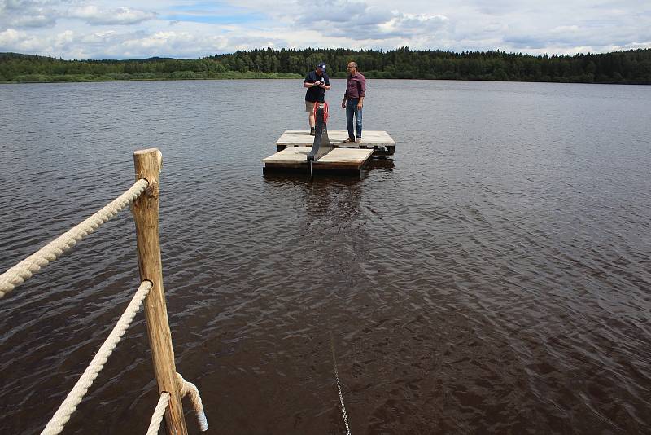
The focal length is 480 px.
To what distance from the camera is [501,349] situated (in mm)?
5680

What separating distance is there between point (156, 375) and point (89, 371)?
0.69 metres

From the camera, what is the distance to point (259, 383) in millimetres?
5008

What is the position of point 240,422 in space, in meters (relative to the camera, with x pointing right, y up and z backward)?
(-0.80, -1.92, -4.48)

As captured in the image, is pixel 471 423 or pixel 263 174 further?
pixel 263 174

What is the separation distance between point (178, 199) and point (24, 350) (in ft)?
21.6

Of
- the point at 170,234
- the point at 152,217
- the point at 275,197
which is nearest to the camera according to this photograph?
the point at 152,217

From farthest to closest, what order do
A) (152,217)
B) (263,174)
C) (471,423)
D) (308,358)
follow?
(263,174)
(308,358)
(471,423)
(152,217)

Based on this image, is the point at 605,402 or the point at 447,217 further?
the point at 447,217

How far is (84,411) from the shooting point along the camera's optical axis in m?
4.55

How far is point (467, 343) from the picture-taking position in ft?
19.0

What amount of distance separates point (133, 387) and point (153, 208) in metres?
3.10

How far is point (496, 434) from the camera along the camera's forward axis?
4.44m

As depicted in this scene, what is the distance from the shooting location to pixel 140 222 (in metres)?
2.56

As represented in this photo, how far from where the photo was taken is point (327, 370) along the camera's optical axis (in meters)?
5.24

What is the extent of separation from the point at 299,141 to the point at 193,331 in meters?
12.0

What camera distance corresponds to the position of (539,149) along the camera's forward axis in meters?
21.0

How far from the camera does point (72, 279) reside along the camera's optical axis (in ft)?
23.7

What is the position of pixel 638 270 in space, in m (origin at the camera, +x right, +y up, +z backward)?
(5.25, -0.88, -7.99)

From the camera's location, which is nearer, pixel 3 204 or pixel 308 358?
pixel 308 358

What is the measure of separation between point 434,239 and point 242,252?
371 centimetres

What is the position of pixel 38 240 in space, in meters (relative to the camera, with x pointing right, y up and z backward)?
(-5.26, -0.43, -8.74)

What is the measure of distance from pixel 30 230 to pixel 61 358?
5.05m
